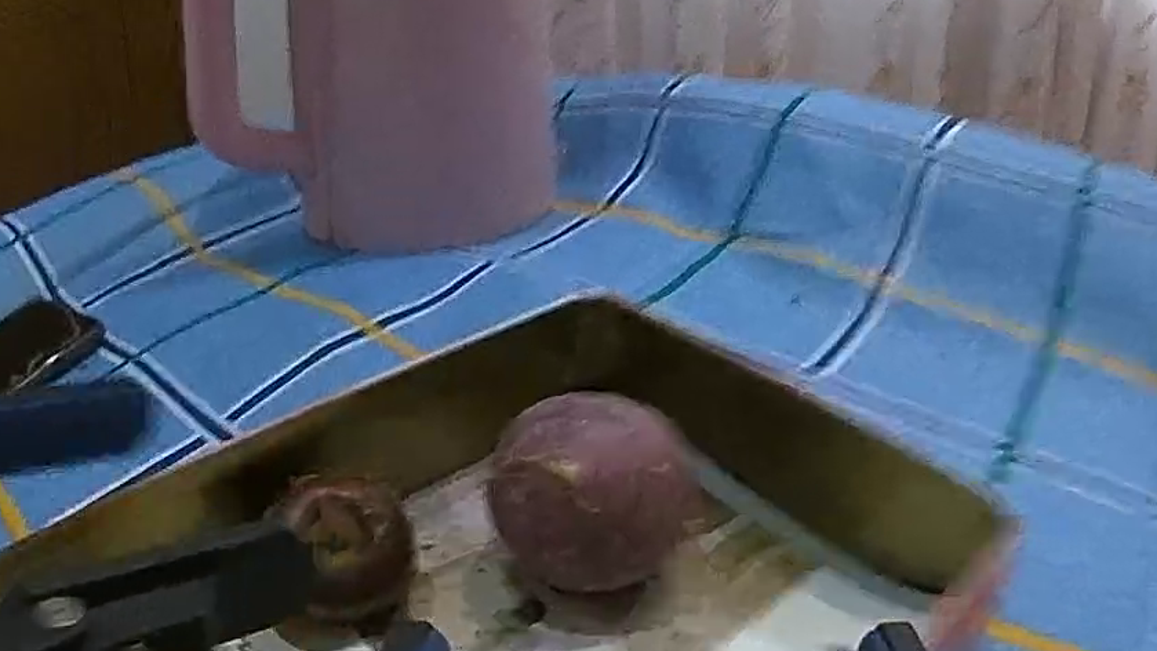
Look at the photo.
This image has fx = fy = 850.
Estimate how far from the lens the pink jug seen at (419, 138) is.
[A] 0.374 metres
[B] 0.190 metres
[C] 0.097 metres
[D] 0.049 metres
[A] 0.374 metres
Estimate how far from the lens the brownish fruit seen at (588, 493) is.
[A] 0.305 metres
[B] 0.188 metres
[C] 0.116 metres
[B] 0.188 metres
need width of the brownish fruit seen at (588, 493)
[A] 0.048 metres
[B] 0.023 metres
[A] 0.048 metres
